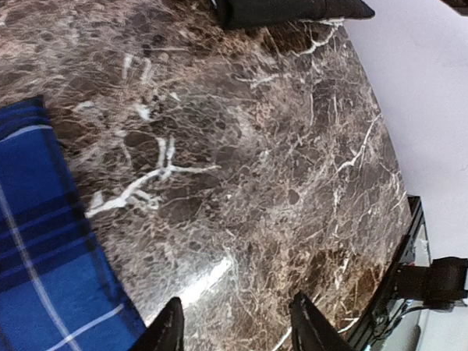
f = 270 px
Is the plaid shirt near (57, 296) left or right of the gripper, and by how much? Give it in metres. Answer in JSON. Count right as positive.
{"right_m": -0.102}
Determine, in the wrist camera frame, whether the TCP must shift up or down to point straight at the plaid shirt near (57, 296). Answer in JSON.
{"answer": "down"}
How much approach distance remains between the fingertips and the plaid shirt near (57, 296)? Give it in metres. Answer in JSON.
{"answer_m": 0.014}
